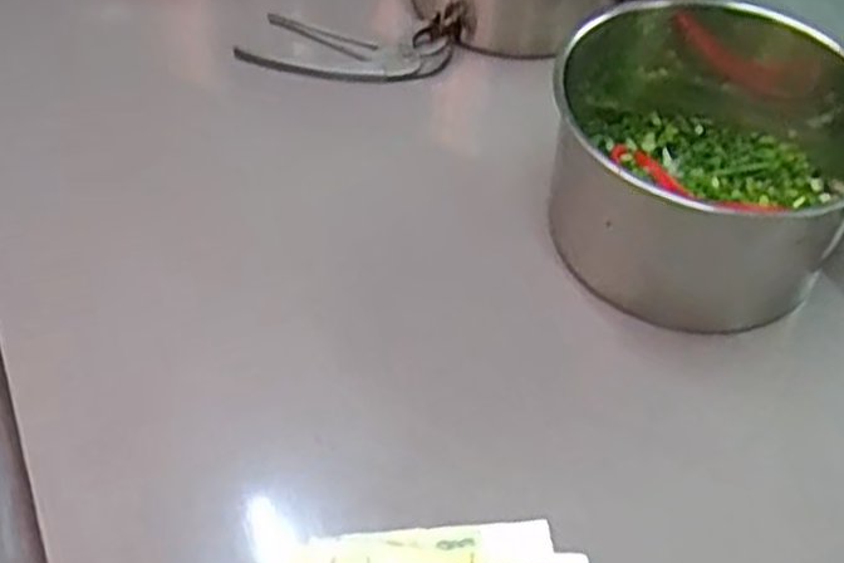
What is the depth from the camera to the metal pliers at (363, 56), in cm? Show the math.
Edges: (233, 54), (459, 39)
Real size parallel to the image plane ≈ 18.8 cm
Size in the image = √((459 - 233)² + (54 - 39)²) = 226 px
Focal length ≈ 950 px
Depth = focal length × real size / size in the image = 950 × 18.8 / 226 = 79.0 cm
